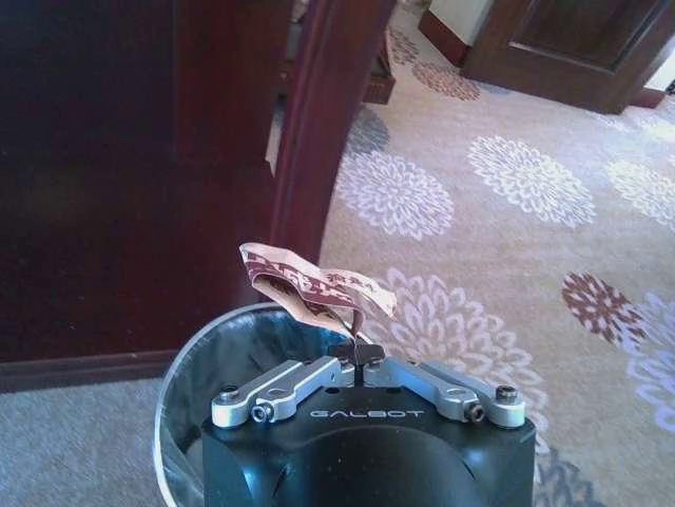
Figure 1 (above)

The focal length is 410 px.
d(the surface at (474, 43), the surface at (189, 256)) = 1.495 metres
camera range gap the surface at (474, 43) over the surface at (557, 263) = 0.612 metres
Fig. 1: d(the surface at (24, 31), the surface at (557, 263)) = 1.144 metres
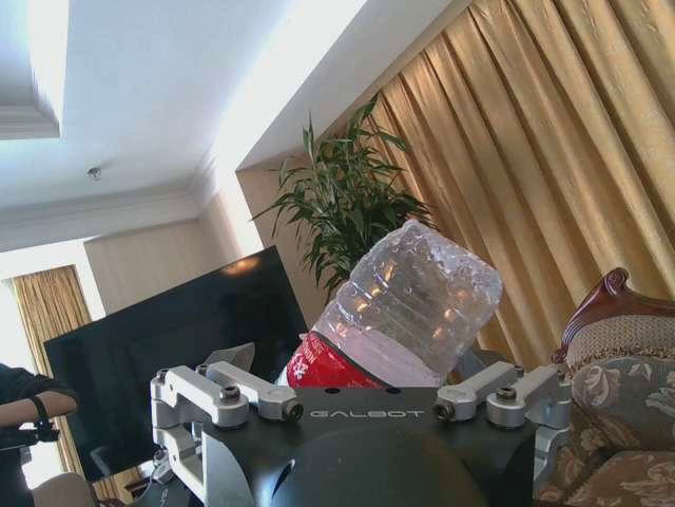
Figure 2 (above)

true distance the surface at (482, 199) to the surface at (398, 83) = 0.917 metres
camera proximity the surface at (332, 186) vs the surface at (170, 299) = the surface at (332, 186)
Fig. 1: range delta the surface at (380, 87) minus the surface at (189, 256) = 0.458 metres
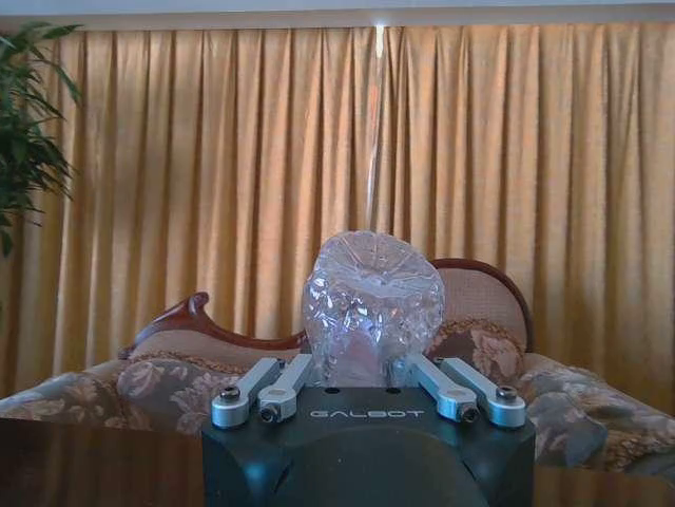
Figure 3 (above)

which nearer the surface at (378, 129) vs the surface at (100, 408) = the surface at (100, 408)
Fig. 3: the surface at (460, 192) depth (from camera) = 2.216 metres
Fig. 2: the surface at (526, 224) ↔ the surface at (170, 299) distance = 2.062 metres
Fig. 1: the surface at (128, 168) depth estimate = 0.764 metres
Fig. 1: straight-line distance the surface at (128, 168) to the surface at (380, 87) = 0.708 metres
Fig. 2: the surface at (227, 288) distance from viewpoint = 2.489 metres
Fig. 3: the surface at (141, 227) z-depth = 2.357 metres
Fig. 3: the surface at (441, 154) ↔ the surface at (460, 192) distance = 0.231 metres
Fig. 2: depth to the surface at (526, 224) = 2.218 metres
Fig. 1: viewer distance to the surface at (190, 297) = 0.641 metres
